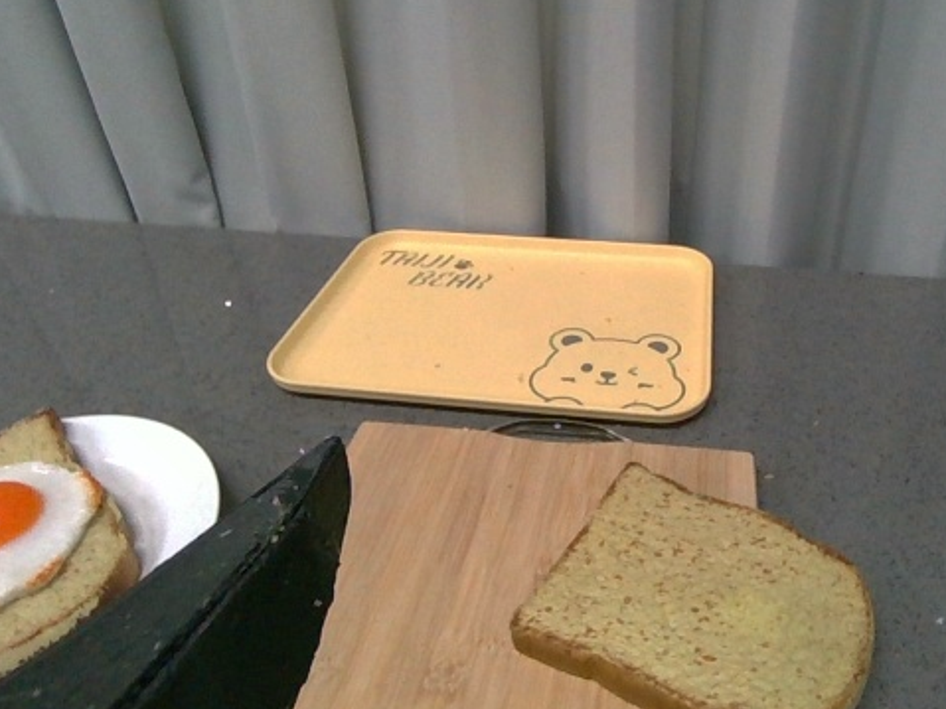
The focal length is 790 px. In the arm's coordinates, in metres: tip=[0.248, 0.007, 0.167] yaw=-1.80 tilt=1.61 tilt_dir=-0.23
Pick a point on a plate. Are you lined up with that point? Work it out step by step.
Plate: at (155, 471)
Spot straight below the gripper: below the picture
Error right in the picture ≈ -0.263 m
Error up in the picture ≈ 0.265 m
Picture right, in the arm's axes = (cos(yaw), sin(yaw)) = (cos(-1.80), sin(-1.80)) = (-0.227, -0.974)
Picture up, in the arm's axes = (-sin(yaw), cos(yaw)) = (0.974, -0.227)
Move = error right · picture right + error up · picture up = -0.263 · (-0.227, -0.974) + 0.265 · (0.974, -0.227) = (0.318, 0.196) m
Goal = tip + move = (0.248, 0.007) + (0.318, 0.196) = (0.566, 0.203) m
Distance to move = √(0.318² + 0.196²) = 0.374 m
Lined up (within 0.02 m)? 0.374 ≥ 0.02, so no
